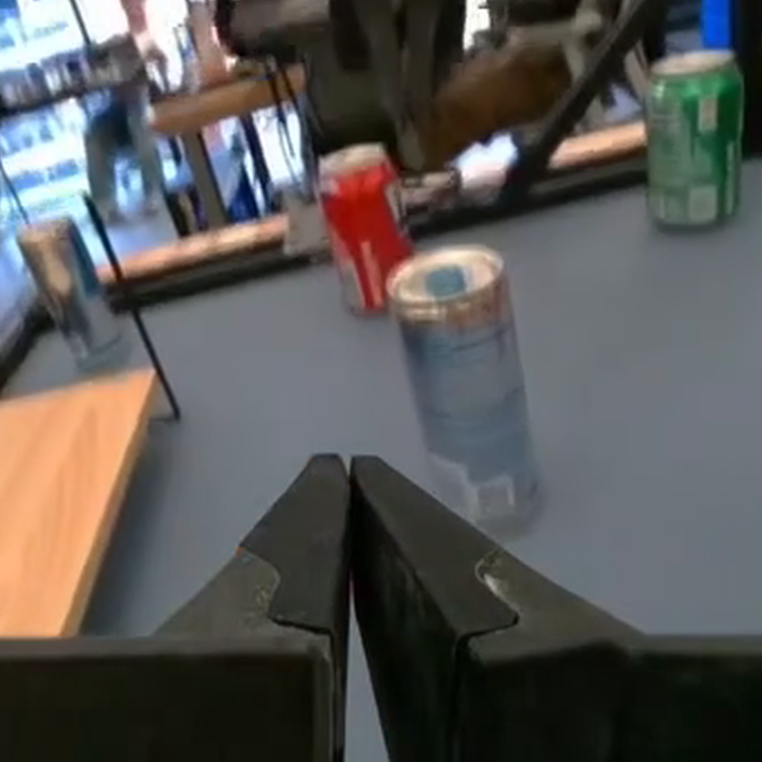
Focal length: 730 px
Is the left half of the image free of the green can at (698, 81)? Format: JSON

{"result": "yes"}

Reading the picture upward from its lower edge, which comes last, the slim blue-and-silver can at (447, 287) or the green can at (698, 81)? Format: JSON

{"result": "the green can"}

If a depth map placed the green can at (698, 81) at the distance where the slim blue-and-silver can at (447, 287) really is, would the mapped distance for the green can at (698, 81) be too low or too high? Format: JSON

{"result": "too low"}

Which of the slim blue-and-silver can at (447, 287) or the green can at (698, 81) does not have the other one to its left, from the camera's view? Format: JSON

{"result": "the slim blue-and-silver can"}

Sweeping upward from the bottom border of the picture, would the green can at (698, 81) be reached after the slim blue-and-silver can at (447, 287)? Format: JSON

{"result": "yes"}

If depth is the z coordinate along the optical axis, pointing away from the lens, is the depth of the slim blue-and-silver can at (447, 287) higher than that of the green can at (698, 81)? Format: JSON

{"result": "no"}

